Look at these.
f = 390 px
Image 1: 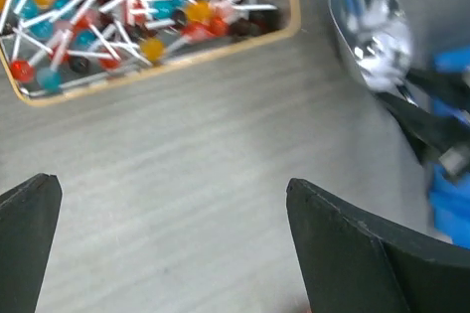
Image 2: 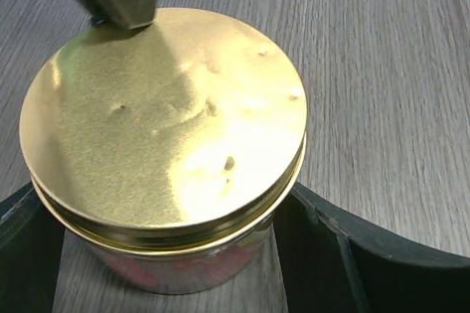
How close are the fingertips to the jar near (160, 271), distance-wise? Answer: 42 mm
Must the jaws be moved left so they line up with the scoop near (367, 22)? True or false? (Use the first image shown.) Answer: false
